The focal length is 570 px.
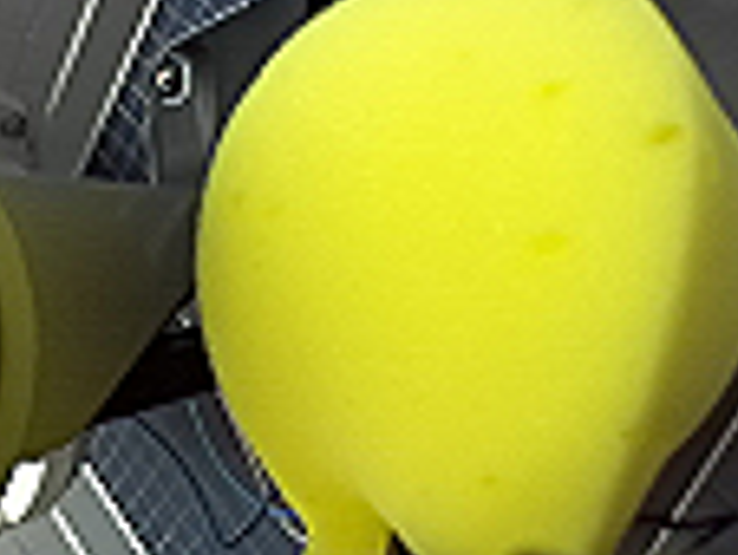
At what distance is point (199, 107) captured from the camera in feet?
1.971

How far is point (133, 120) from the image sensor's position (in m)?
0.921

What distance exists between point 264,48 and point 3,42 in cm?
52.1

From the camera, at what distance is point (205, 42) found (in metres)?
0.605

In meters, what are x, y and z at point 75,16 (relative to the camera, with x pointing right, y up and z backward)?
(-0.448, 0.398, -0.861)

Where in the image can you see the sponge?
[486,277]

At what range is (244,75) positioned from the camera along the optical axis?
0.572 meters

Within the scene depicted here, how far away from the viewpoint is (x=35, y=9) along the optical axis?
82.2cm

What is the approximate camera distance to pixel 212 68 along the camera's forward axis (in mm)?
597

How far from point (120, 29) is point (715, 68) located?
2.790 ft

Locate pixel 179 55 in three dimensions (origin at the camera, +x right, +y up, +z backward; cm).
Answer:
(-20.5, 24.0, -61.5)

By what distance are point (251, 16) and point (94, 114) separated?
529 mm

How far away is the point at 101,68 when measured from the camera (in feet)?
3.020

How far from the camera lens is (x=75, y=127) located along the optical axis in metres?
0.961
